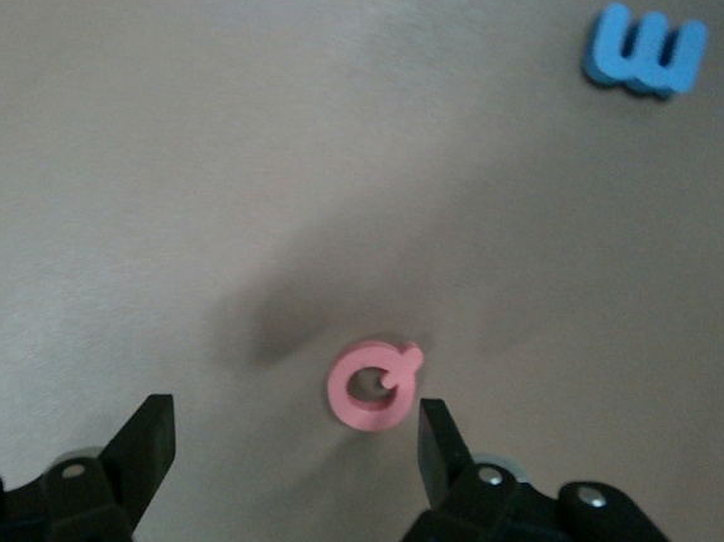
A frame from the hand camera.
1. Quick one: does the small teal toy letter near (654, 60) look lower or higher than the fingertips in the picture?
The small teal toy letter near (654, 60) is higher in the picture.
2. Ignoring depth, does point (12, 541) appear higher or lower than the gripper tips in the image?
In the image, point (12, 541) appears lower than the gripper tips.
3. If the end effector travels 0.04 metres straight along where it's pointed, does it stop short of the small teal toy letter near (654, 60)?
no
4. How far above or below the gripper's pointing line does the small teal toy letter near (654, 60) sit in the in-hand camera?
In the gripper frame, the small teal toy letter near (654, 60)'s up/down displacement from the approach line is 0.125 metres up.
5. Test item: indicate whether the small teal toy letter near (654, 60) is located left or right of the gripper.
The small teal toy letter near (654, 60) lies to the gripper's right.
